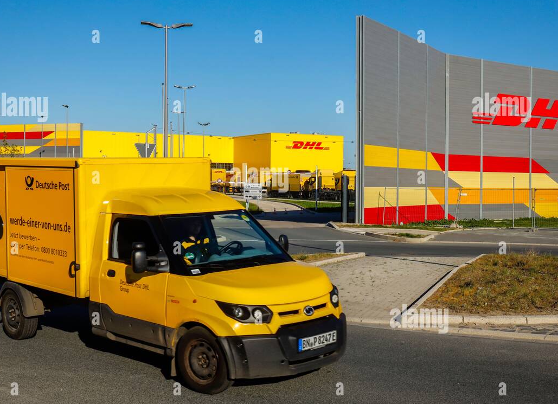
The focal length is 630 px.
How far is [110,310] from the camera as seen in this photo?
24.4ft

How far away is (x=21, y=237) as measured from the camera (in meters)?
8.66

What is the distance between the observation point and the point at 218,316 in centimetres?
624

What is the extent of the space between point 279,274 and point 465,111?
34197mm

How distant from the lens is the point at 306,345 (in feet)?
20.8

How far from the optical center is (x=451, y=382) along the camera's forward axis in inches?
276

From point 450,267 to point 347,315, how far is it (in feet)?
18.7

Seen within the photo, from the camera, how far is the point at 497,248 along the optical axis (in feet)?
72.2

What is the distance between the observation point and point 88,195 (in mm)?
7638

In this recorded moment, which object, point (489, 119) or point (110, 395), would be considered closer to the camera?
point (110, 395)

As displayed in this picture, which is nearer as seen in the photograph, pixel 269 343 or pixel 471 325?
pixel 269 343

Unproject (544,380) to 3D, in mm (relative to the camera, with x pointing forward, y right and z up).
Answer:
(7079, 2926, -1976)

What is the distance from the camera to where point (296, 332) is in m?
6.30

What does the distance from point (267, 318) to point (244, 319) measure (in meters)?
0.23

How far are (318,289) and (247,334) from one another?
0.99m

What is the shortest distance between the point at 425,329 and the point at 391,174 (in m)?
24.1

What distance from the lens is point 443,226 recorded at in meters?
32.0

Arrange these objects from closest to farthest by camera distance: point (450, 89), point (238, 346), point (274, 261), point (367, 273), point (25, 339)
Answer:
point (238, 346), point (274, 261), point (25, 339), point (367, 273), point (450, 89)

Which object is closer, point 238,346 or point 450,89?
point 238,346

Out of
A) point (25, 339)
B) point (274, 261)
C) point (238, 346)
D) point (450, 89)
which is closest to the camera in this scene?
point (238, 346)

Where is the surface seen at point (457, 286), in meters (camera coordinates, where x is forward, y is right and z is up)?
(12.21, 3.42, -1.62)

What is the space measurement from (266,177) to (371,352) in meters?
68.2

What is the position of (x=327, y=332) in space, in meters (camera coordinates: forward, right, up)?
(6.58, 0.50, -1.36)
